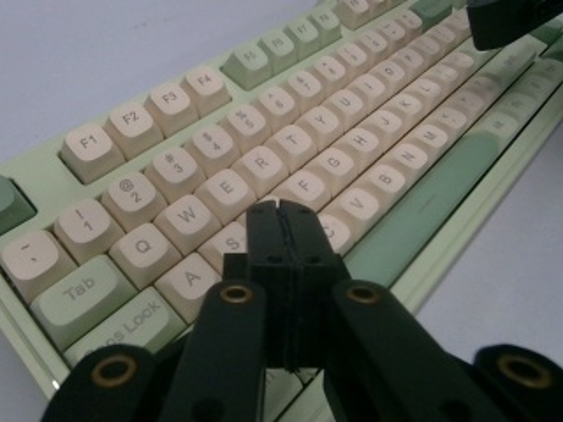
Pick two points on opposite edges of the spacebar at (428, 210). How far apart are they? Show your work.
Actual size ≈ 1.7 cm
Endpoints: (409, 192), (442, 222)
Apparent size = √((442 − 409)² + (222 − 192)²) = 45 px
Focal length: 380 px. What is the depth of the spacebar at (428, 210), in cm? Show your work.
Depth = focal length × actual size ÷ apparent size = 380 × 1.7 ÷ 45 = 14.4 cm
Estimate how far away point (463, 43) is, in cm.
22.5
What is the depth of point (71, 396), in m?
0.051
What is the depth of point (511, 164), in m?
0.175
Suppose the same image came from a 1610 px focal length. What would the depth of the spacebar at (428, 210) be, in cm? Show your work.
Depth = focal length × actual size ÷ apparent size = 1610 × 1.7 ÷ 45 = 60.8 cm
